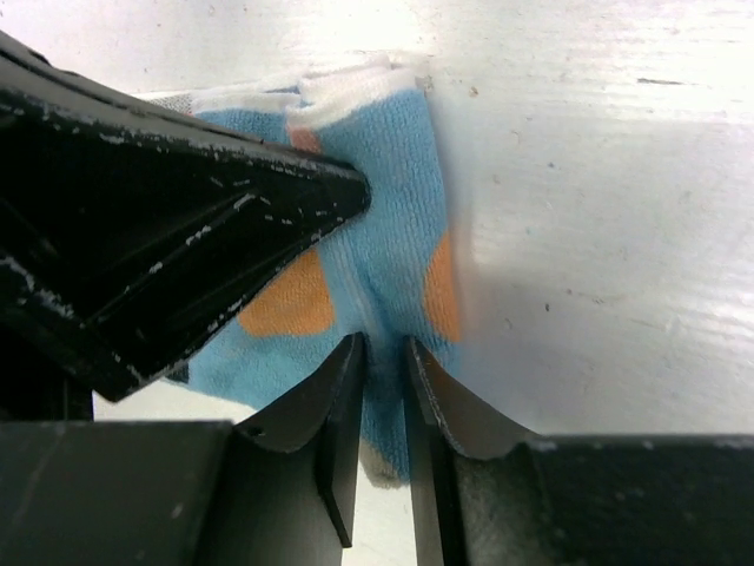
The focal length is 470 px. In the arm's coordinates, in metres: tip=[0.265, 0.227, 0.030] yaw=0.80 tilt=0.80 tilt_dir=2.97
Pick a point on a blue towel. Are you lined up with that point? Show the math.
Blue towel: at (375, 280)
Going straight down, the gripper lands at: (384, 344)
Gap right in the image ≈ -0.003 m
Gap up in the image ≈ 0.022 m
Image right, in the arm's axes = (cos(yaw), sin(yaw)) = (cos(0.80), sin(0.80)) = (0.697, 0.717)
Image up, in the arm's axes = (-sin(yaw), cos(yaw)) = (-0.717, 0.697)
Move = gap right × image right + gap up × image up = -0.003 × (0.697, 0.717) + 0.022 × (-0.717, 0.697) = (-0.018, 0.013) m
Target = tip + move = (0.265, 0.227) + (-0.018, 0.013) = (0.247, 0.240) m
Distance to move = √((-0.018)² + 0.013²) = 0.022 m
Lined up (within 0.02 m)? 0.022 ≥ 0.02, so no
